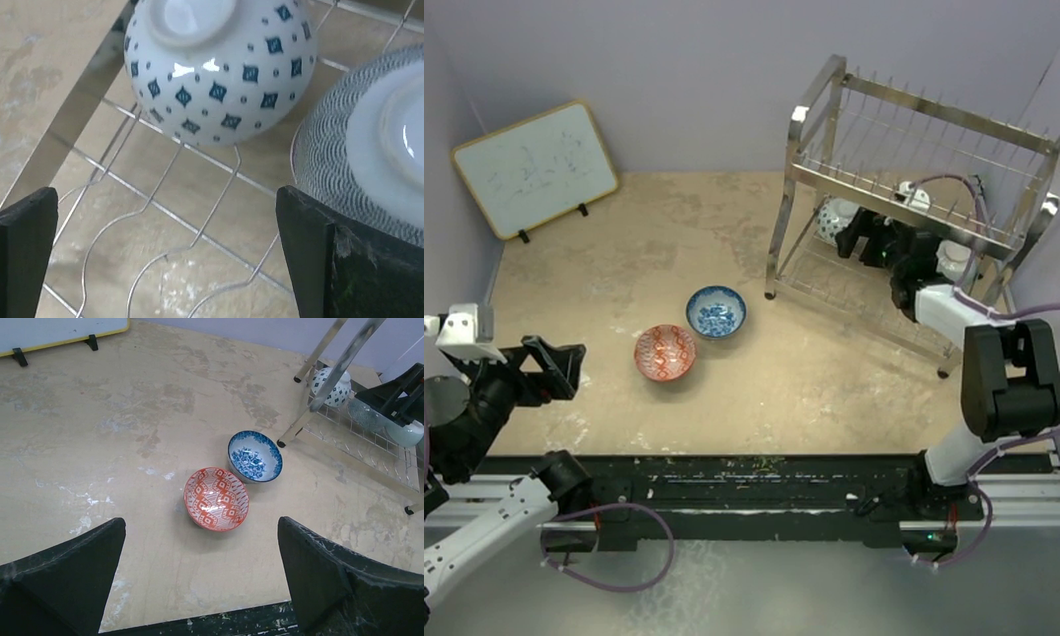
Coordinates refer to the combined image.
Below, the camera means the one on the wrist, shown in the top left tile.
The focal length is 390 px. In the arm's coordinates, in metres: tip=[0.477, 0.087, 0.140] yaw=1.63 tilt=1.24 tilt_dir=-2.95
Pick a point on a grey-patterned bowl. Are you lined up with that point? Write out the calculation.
Grey-patterned bowl: at (409, 149)
Spot straight below the gripper: (235, 231)
Offset right in the image ≈ 0.090 m
Offset up in the image ≈ 0.016 m
Image right, in the arm's axes = (cos(yaw), sin(yaw)) = (cos(1.63), sin(1.63)) = (-0.059, 0.998)
Image up, in the arm's axes = (-sin(yaw), cos(yaw)) = (-0.998, -0.059)
Move = offset right · image right + offset up · image up = 0.090 · (-0.059, 0.998) + 0.016 · (-0.998, -0.059) = (-0.021, 0.089) m
Goal = tip + move = (0.477, 0.087) + (-0.021, 0.089) = (0.456, 0.176) m
Length of the move = √((-0.021)² + 0.089²) = 0.091 m
Lined up (within 0.02 m)? 0.091 ≥ 0.02, so no
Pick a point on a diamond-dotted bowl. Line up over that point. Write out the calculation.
Diamond-dotted bowl: at (217, 50)
Spot straight below the gripper: (235, 231)
Offset right in the image ≈ 0.017 m (measured parallel to the ground, though from here the point appears left of the landing spot)
Offset up in the image ≈ 0.074 m
Image right, in the arm's axes = (cos(yaw), sin(yaw)) = (cos(1.63), sin(1.63)) = (-0.059, 0.998)
Image up, in the arm's axes = (-sin(yaw), cos(yaw)) = (-0.998, -0.059)
Move = offset right · image right + offset up · image up = 0.017 · (-0.059, 0.998) + 0.074 · (-0.998, -0.059) = (-0.075, 0.013) m
Goal = tip + move = (0.477, 0.087) + (-0.075, 0.013) = (0.402, 0.100) m
Length of the move = √((-0.075)² + 0.013²) = 0.076 m
Lined up before the move (within 0.02 m)? 0.076 ≥ 0.02, so no
